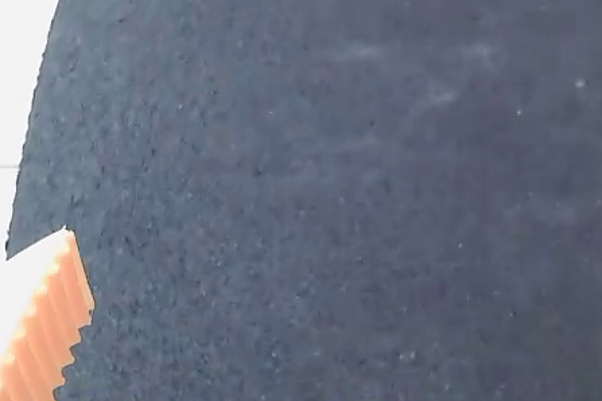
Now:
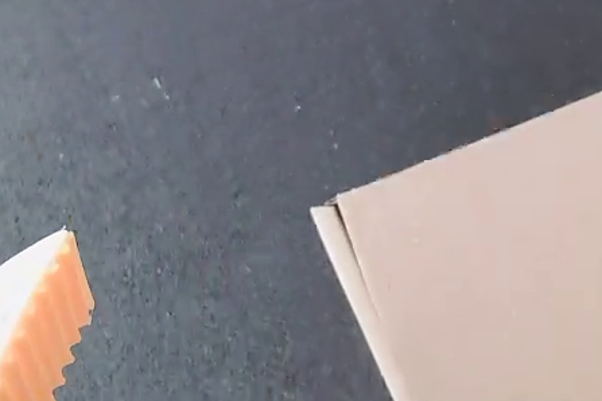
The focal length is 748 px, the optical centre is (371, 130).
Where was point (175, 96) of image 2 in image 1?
out of view
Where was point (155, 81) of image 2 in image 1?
out of view
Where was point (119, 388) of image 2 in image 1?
[521, 319]
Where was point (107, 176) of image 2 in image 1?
[559, 143]
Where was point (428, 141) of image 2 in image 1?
out of view
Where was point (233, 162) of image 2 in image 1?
out of view
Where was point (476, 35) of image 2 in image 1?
out of view
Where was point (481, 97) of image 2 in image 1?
out of view
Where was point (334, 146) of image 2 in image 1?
out of view
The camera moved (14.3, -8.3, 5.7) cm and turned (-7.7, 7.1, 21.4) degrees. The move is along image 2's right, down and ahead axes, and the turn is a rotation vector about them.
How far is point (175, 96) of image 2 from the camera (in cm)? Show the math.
In image 1: out of view, so can't triangulate
Estimated depth ≈ 29.8 cm
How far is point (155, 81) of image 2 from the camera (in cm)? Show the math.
In image 1: out of view, so can't triangulate
Estimated depth ≈ 30.1 cm
